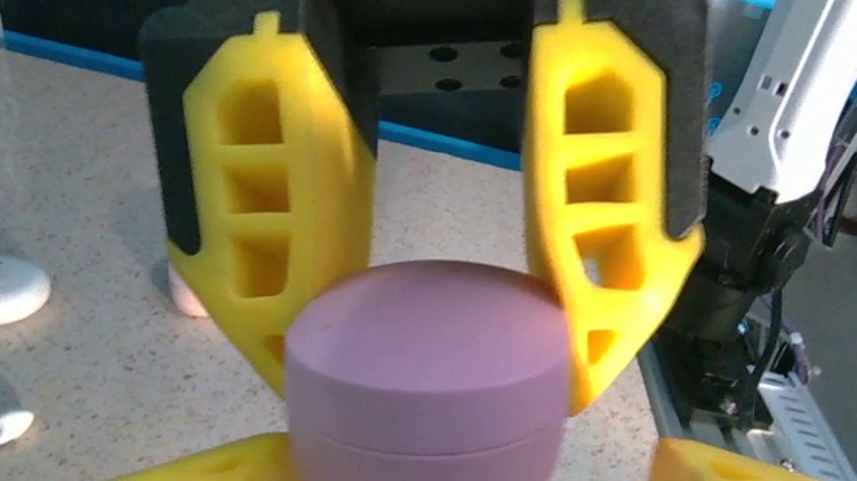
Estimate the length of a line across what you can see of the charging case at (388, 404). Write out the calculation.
Actual size ~ 3.7 cm
Opposite edges: (286, 404), (567, 404)
Size in the image = 567 - 286 = 281 px
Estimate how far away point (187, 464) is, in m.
0.077
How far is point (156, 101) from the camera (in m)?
0.093
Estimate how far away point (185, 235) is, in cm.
9.5
